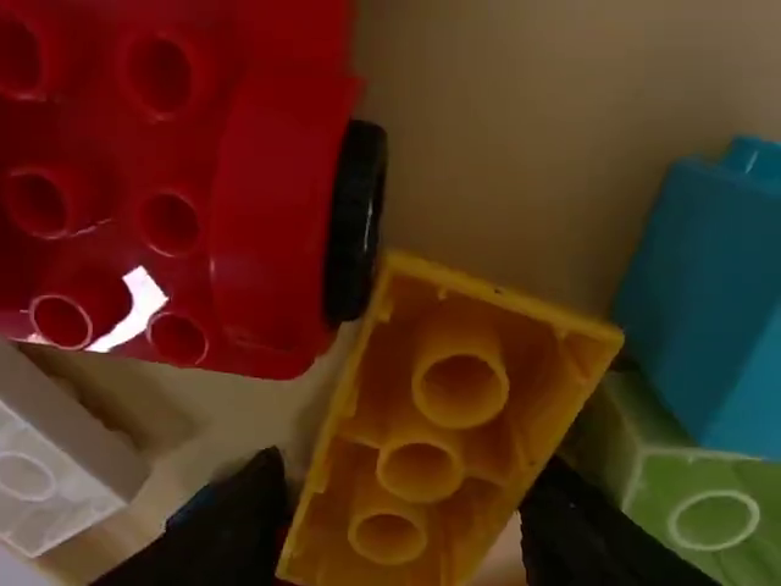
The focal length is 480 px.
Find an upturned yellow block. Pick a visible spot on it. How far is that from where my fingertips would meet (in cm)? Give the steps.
Where the fingertips would meet: at (403, 470), depth ≈ 9.5 cm
Upturned yellow block: at (421, 469), depth ≈ 8.1 cm
Ahead = object depth − fingertip depth = 8.1 − 9.5 = -1.4 cm
Right of the fingertips ≈ 0.3 cm
Down from the fingertips ≈ -0.5 cm
Distance = √(ahead² + right² + down²) = √((-1.4)² + 0.3² + (-0.5)²) = 1.5 cm
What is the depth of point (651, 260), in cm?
7.5
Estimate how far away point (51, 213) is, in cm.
6.2
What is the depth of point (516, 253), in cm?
8.2
